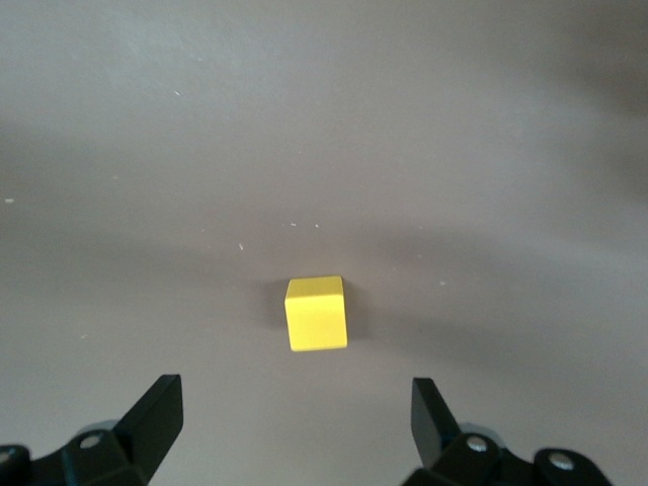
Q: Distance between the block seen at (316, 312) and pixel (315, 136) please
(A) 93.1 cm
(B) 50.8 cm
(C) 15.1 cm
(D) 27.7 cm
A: C
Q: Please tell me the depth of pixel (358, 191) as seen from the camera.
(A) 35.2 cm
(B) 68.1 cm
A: A
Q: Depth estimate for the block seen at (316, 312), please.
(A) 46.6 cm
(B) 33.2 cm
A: B
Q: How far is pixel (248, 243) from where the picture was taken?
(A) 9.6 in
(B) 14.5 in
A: B
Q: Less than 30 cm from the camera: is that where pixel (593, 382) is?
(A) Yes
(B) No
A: B
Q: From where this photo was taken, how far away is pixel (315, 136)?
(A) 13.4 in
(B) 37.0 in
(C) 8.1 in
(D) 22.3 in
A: A
